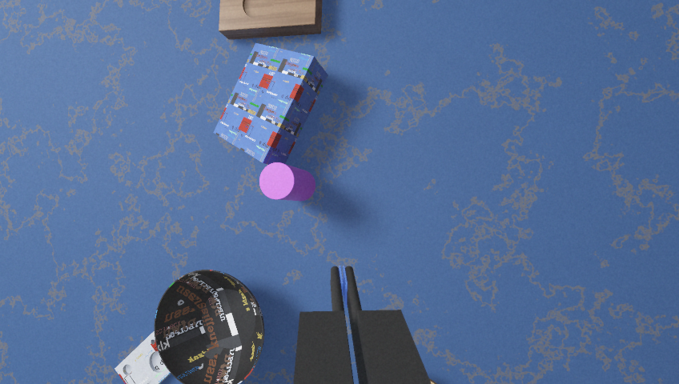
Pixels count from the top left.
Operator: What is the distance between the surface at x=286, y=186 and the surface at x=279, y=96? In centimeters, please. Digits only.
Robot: 10.3
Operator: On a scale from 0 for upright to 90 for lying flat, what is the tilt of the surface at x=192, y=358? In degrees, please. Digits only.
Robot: 34
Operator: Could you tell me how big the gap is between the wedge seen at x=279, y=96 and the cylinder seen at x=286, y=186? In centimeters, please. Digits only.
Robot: 1.1
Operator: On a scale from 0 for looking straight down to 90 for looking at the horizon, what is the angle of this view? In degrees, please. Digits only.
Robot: 13
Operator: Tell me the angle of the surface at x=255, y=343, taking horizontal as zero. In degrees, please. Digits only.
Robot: 54
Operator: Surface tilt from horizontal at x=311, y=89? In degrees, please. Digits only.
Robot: 90
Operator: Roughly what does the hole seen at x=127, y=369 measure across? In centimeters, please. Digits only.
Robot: 1.3
